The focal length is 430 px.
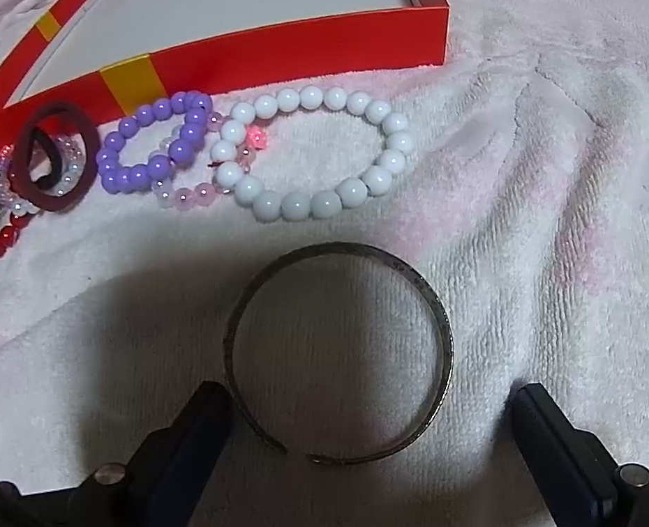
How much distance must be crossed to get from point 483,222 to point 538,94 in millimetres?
78

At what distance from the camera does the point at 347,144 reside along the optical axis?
0.491 ft

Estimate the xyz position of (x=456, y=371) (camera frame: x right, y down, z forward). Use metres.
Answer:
(0.035, 0.029, 0.108)

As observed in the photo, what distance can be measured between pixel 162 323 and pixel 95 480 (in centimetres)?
6.1

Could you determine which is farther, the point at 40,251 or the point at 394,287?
the point at 40,251

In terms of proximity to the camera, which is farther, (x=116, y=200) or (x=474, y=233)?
(x=116, y=200)

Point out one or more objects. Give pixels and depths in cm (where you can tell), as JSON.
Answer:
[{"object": "metal bangle", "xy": [339, 353]}, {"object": "red tray", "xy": [290, 49], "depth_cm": 15.9}]

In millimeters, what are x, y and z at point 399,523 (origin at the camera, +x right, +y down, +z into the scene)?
(18, 67, 95)

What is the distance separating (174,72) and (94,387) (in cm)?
12.7

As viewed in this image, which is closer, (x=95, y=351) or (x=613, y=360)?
(x=613, y=360)

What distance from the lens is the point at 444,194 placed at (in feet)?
0.43

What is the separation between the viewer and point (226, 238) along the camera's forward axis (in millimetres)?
136

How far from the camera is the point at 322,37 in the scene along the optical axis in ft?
0.51

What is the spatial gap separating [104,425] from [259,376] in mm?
55

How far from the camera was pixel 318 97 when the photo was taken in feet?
0.51

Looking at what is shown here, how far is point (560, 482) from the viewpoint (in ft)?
0.23

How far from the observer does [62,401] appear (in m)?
0.12

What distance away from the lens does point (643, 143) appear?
13.5 centimetres
